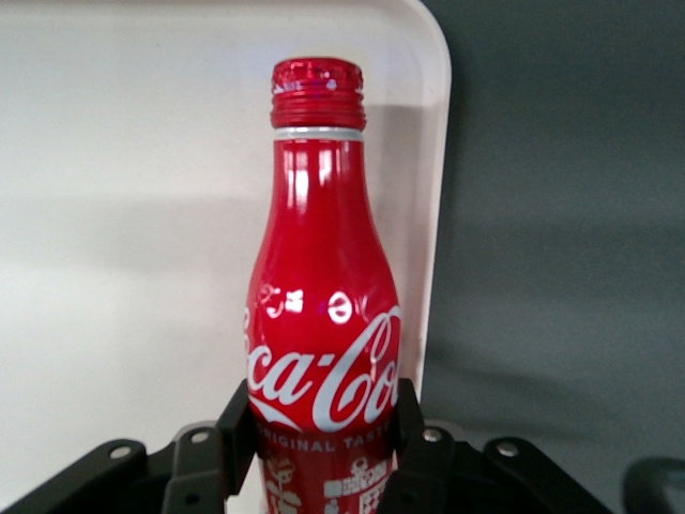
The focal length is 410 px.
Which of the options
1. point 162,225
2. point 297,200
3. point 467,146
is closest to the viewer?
point 297,200

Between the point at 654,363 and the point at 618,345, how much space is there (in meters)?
0.02

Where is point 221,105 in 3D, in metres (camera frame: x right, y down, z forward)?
(-0.055, -0.067, 0.179)

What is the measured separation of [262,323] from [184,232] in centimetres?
9.9

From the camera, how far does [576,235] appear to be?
16.8cm

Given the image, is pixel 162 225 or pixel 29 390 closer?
pixel 162 225

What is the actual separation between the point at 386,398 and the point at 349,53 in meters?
0.14

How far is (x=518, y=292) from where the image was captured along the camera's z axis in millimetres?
175

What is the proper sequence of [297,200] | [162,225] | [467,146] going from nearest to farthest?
[297,200] < [467,146] < [162,225]

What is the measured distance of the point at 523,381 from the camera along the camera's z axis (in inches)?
7.10

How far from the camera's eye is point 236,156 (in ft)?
0.60

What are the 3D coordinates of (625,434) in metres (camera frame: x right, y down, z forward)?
(0.121, 0.077, 0.178)

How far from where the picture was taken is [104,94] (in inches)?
7.32

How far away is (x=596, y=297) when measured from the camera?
0.17 meters

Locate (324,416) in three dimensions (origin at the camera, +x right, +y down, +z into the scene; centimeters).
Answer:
(-0.6, 4.3, 11.2)

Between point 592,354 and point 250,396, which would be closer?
point 250,396

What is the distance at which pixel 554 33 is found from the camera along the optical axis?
0.16 metres

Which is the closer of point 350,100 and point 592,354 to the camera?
point 350,100

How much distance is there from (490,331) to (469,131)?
8.6cm

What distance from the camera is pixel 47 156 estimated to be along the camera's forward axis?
0.638 ft

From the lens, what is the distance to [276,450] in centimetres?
12.1

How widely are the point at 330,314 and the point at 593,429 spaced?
147mm

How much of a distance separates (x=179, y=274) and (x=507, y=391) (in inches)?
6.28
